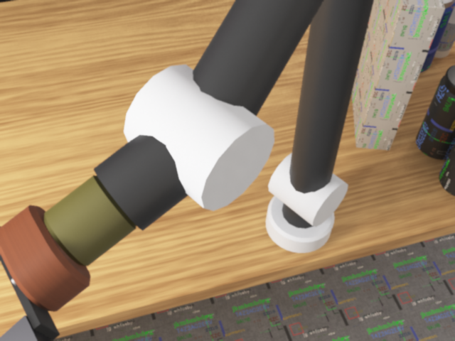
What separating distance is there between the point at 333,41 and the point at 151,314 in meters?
1.126

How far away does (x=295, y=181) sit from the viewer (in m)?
0.803

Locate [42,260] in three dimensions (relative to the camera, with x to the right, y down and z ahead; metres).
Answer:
(-0.116, 0.056, 0.403)

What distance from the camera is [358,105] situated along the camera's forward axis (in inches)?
40.31

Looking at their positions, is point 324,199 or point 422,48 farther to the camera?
point 422,48

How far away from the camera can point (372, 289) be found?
166.4 centimetres

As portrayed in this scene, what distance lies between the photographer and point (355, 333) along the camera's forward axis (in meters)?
1.584

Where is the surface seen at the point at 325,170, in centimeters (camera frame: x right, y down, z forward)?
(11.7, 0.0, 77.1)

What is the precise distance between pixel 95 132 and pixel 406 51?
0.476 m

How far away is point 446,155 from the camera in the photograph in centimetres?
99.4

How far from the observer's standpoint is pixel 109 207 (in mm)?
416

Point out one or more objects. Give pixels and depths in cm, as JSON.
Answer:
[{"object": "box", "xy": [391, 66], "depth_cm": 88.2}]

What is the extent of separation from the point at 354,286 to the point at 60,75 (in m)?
0.962

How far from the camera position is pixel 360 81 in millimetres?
1024

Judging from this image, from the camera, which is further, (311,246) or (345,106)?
(311,246)

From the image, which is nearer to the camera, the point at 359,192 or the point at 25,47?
the point at 359,192

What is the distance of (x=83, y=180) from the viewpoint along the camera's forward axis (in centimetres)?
94.2
